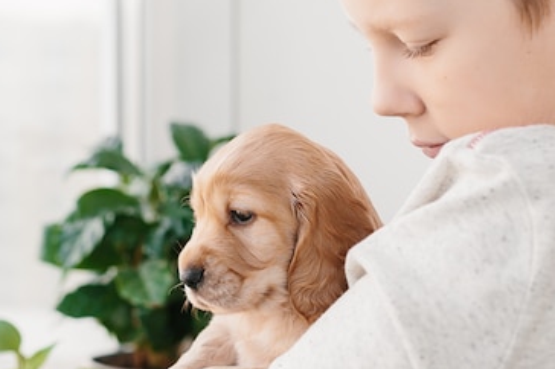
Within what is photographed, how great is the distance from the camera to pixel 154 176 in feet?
4.79

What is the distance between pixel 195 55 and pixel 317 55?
334 mm

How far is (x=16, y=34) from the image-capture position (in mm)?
2074

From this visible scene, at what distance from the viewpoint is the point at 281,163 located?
0.74 metres

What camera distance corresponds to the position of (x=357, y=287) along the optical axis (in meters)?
0.55

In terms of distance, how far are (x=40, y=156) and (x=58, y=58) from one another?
0.20 metres

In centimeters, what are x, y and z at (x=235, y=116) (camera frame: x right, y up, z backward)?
(-7, 11, -169)

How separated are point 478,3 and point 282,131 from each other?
21 cm

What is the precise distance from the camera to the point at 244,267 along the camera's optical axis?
73 centimetres

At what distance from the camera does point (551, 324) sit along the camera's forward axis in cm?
52

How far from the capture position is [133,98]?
1.89 metres

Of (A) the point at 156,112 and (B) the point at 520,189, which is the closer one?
(B) the point at 520,189

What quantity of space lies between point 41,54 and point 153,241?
81 cm

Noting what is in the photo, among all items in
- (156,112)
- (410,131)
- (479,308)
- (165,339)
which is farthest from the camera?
(156,112)

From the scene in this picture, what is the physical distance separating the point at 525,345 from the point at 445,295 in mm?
45

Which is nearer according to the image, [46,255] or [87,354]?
[46,255]

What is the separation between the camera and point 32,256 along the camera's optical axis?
2.15 meters

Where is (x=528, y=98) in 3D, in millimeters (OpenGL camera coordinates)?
(142, 49, -612)

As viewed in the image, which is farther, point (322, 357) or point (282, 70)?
point (282, 70)

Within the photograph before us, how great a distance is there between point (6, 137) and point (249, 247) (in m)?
1.49

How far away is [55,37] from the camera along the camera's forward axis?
2020 mm

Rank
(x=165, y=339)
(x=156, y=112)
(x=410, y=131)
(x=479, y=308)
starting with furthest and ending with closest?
(x=156, y=112)
(x=165, y=339)
(x=410, y=131)
(x=479, y=308)

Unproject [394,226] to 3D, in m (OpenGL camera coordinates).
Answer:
(0.06, -0.02, -0.56)
